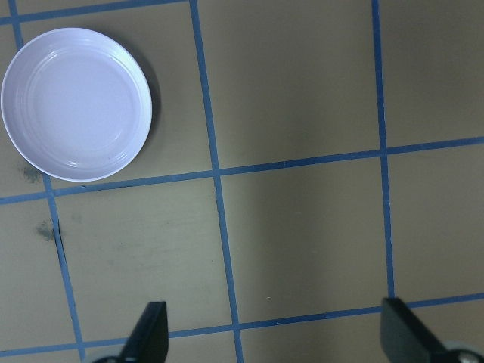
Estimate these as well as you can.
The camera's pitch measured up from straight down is 9 deg.
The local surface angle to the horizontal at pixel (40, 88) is 9 deg.
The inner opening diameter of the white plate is 189 mm.
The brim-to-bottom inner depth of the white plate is 20 mm.
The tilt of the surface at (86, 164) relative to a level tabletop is 23 deg.
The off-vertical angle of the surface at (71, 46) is 64 deg.
